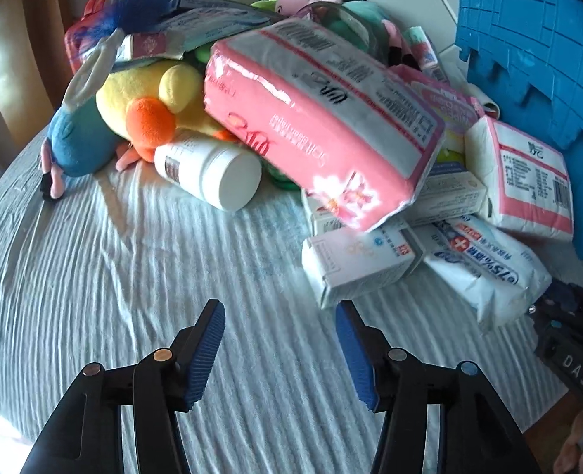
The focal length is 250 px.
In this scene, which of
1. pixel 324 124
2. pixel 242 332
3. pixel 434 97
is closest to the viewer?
pixel 324 124

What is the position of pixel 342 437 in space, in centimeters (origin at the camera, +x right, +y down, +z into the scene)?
(2.6, 9.6, 9.3)

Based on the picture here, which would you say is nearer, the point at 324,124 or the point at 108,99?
the point at 324,124

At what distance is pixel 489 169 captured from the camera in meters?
0.139

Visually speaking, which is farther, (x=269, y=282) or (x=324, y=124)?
(x=269, y=282)

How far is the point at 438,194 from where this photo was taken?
0.455ft

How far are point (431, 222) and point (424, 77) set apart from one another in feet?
0.477

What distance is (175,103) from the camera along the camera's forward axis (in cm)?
13.9

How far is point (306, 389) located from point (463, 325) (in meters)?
0.102

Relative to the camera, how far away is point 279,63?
91 millimetres

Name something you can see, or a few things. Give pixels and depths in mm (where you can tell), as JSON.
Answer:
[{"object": "striped cloth", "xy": [120, 266], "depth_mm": 148}, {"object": "yellow duck plush", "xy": [149, 96], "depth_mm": 139}, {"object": "large pink tissue pack", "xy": [318, 121], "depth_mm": 92}, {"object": "blue plastic crate", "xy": [541, 79]}, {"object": "bigger white bottle", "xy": [210, 171], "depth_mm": 149}]

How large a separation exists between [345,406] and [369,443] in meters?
0.025

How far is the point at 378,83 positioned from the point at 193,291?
15.3 cm

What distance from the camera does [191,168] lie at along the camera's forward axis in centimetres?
15.4

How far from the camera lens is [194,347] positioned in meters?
0.078

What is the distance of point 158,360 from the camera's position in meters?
0.068

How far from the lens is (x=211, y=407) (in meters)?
0.101

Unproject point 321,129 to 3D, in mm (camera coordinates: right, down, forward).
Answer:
(12, -42, 93)
